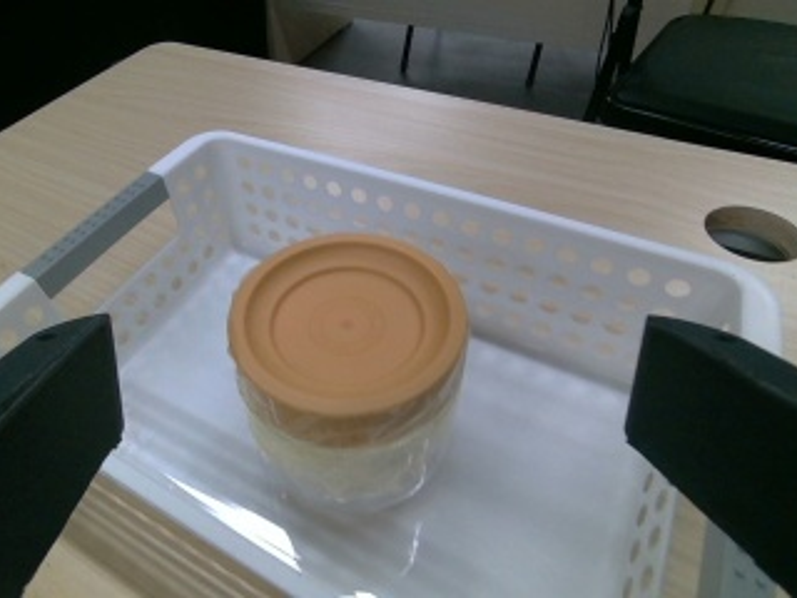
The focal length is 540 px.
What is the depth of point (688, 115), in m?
0.818
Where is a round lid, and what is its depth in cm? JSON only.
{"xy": [347, 317], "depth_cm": 18.8}
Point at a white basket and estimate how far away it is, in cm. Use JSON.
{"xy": [539, 519], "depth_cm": 21.5}
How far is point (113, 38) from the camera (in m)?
1.128
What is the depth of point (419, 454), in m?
0.186
